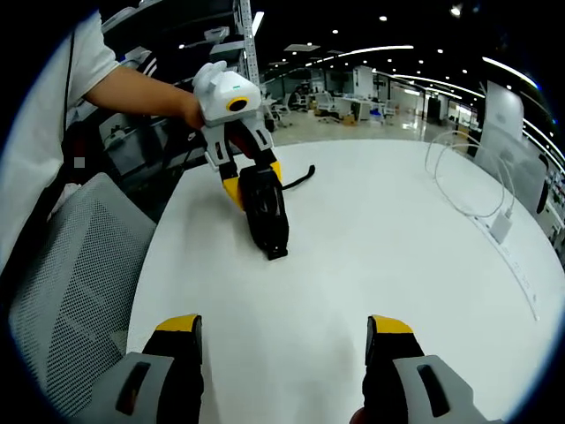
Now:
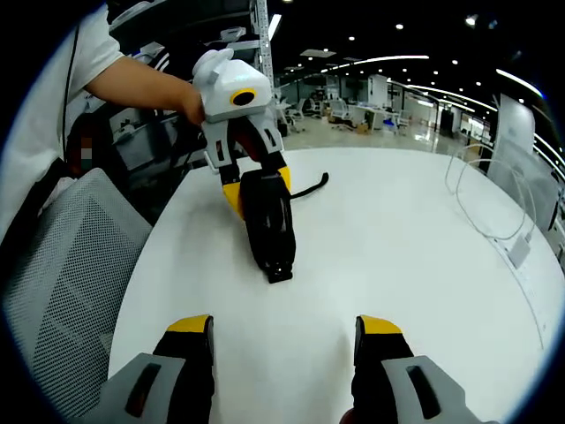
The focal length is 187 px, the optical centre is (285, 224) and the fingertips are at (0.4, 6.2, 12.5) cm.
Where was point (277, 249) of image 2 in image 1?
[274, 230]
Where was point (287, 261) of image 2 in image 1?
[282, 243]
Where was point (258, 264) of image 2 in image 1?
[257, 245]
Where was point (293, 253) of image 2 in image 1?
[287, 234]
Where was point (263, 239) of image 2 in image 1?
[261, 223]
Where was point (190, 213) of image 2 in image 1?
[190, 209]
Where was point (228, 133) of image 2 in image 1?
[225, 135]
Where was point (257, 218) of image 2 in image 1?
[256, 206]
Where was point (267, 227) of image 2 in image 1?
[265, 211]
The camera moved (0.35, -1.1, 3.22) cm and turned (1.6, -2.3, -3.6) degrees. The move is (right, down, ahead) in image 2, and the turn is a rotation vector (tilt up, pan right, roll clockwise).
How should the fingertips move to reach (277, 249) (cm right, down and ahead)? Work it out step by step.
Same point in image 1: (274, 230)
Lens distortion: small
Without the rotation = (274, 230) rotated by (-1.6, 2.3, 3.6) degrees = (281, 235)
Disparity in y = 235 − 249 = -14 px
Pixels from centre = 235 − 224 = 11 px
Depth = (focal length × move down − pixels from centre × move ahead) ÷ disparity = (187 × (-1.1) − 11 × 3.22) ÷ (-14) = (-205.7 − 35.42) ÷ (-14) = -241.12 ÷ (-14) = 17.2 cm
Right of the camera = (x − centre x) × depth ÷ focal length = (277 − 285) × 17.2 ÷ 187 = -0.7 cm
Down from the camera = (y − centre y) × depth ÷ focal length = (249 − 224) × 17.2 ÷ 187 = 2.3 cm
Offset = (right, down, depth) − fingertips = (-0.7, 2.3, 17.2) − (0.4, 6.2, 12.5) = (-1.1, -3.9, 4.7) cm
Would closing now pinch that exact spot? no
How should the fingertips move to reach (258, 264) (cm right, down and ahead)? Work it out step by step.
Same point in image 1: (257, 245)
Lens distortion: too large to triangulate
Estimated depth ≈ 18.8 cm
Right of the camera ≈ -2.8 cm
Down from the camera ≈ 4.2 cm
Offset = (right, down, depth) − fingertips = (-2.8, 4.2, 18.8) − (0.4, 6.2, 12.5) = (-3.2, -2.0, 6.3) cm
Would closing now pinch that exact spot? no
